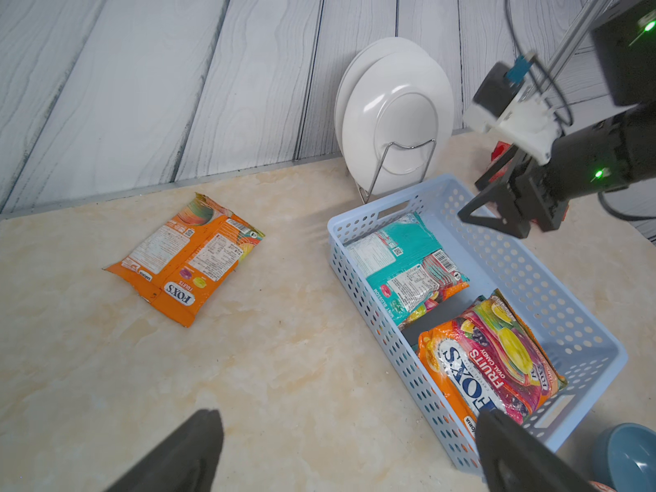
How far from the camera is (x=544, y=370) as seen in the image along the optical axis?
307 millimetres

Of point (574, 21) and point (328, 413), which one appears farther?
point (574, 21)

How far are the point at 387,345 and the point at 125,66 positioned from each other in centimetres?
46.9

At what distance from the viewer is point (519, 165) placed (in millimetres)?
257

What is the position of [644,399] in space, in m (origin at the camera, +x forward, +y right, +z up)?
(0.370, 0.465, -0.211)

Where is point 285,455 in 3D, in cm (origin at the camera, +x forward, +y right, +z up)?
(29.3, -4.6, -21.5)

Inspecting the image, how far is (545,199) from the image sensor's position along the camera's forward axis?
250 mm

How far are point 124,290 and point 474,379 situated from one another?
448mm

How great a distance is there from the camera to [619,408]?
0.360 m

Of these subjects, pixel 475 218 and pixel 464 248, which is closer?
pixel 475 218

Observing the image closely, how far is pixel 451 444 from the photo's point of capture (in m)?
0.288

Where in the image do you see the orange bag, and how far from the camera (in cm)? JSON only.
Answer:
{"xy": [189, 259], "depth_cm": 38.7}

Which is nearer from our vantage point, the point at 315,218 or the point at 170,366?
the point at 170,366

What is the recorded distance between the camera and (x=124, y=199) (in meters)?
0.452

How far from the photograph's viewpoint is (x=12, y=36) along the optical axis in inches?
12.59

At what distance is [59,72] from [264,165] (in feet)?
0.923

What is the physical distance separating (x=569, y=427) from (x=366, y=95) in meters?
0.436

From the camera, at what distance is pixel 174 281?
37.0cm
